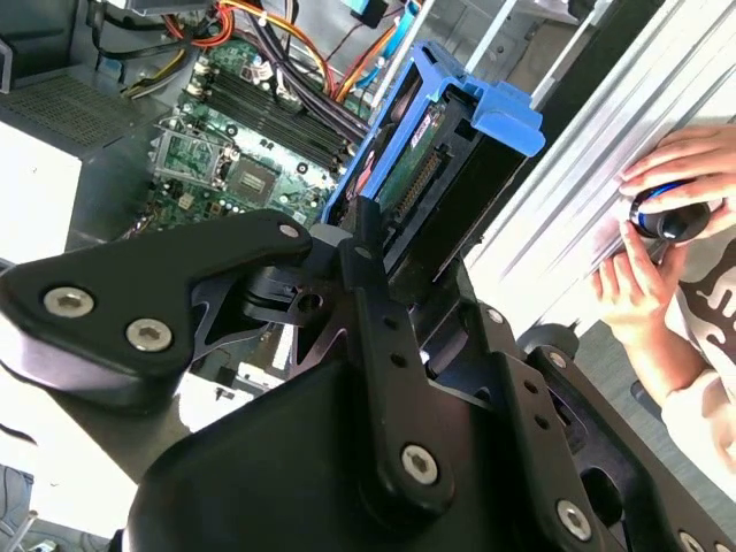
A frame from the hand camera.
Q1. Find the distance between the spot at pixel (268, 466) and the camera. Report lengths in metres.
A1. about 0.062 m

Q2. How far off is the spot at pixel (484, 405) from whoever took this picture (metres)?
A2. about 0.092 m

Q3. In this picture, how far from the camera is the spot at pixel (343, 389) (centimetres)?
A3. about 8.0 cm

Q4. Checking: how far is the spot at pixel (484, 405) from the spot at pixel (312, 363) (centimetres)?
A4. about 3.9 cm

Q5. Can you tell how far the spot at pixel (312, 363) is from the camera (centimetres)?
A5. about 10.4 cm

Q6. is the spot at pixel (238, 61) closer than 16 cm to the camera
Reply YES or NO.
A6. NO

